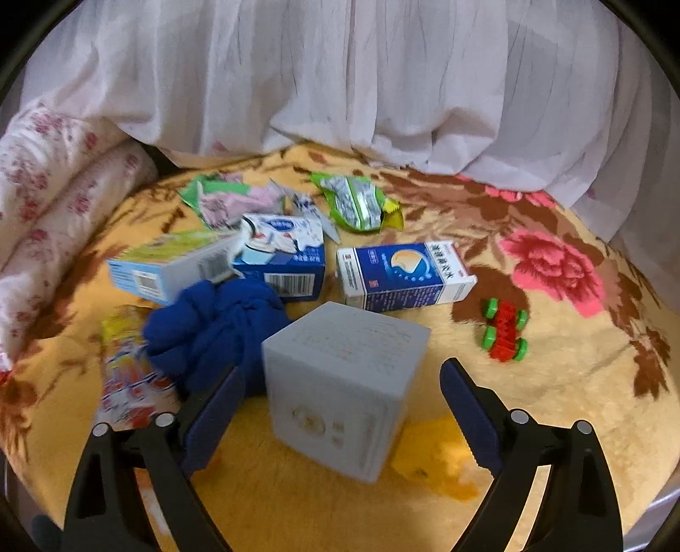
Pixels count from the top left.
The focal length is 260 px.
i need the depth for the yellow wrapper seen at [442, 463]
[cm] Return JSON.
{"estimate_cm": 9.9}
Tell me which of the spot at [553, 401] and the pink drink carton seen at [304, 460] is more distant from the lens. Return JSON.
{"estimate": null}
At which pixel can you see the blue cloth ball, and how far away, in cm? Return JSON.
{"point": [216, 331], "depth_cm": 13.1}
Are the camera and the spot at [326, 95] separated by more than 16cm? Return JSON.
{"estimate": true}
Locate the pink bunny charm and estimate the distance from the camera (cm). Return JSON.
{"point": null, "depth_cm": null}
